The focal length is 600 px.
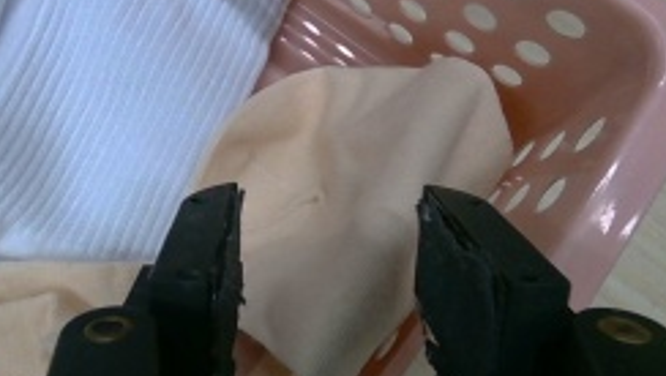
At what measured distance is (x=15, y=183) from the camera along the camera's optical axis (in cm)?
15.2

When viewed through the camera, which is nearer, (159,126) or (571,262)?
(571,262)

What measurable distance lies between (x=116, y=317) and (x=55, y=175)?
0.348 ft

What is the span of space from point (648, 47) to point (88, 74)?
0.138m

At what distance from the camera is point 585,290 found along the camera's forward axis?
10.9 cm

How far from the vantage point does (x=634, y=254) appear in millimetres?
195

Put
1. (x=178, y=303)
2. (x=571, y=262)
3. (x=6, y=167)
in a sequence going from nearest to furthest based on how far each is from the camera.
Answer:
(x=178, y=303), (x=571, y=262), (x=6, y=167)

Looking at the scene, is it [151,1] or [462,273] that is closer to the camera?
[462,273]

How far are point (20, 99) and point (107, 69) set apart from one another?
0.025 metres

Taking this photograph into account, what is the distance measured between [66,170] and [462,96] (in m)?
0.109

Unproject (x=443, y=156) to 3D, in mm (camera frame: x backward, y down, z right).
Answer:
(-150, -8, 27)

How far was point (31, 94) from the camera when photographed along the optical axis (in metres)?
0.160

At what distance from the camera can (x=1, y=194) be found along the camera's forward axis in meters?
0.149

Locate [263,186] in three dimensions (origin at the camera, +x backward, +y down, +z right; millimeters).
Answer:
(-168, 0, -20)

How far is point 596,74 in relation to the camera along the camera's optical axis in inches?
5.19

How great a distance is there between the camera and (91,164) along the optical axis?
16.3 cm

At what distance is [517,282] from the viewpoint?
7.3cm
